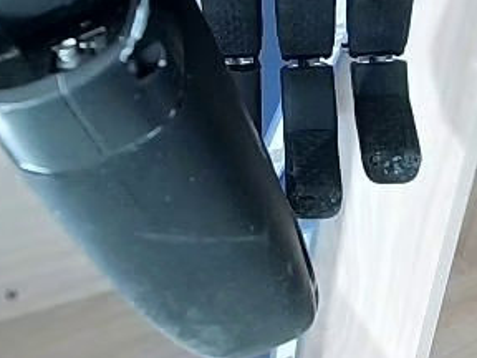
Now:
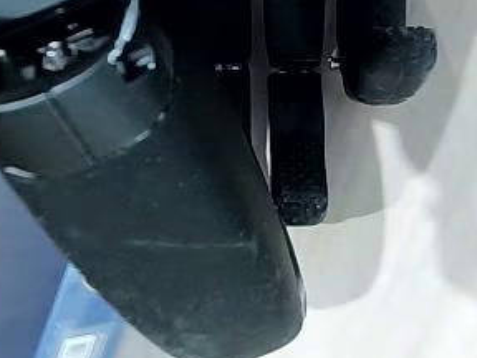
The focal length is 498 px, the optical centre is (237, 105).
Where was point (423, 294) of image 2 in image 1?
[410, 189]
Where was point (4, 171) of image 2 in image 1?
on the gripper
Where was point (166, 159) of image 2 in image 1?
on the gripper
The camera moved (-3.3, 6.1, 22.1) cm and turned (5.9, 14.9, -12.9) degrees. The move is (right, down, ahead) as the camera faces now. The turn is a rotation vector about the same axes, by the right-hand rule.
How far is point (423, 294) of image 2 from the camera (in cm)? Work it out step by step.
In image 1: (410, 189)
Lens distortion: small
With the camera's turn undone = (410, 189) rotated by (-5.9, -14.9, 12.9) degrees = (250, 259)
Parallax in x = 250 - 423 = -173 px
Pixels from centre = 250 - 237 = 13 px
Depth = (focal length × move right - pixels from centre × move ahead) / parallax = (498 × (-3.3) - 13 × 22.1) / (-173) = (-1643.4 - 287.3) / (-173) = -1930.7 / (-173) = 11.2 cm
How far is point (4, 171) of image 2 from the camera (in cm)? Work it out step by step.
In image 1: it moves with the camera, so can't triangulate
Depth by eye ≈ 5.9 cm
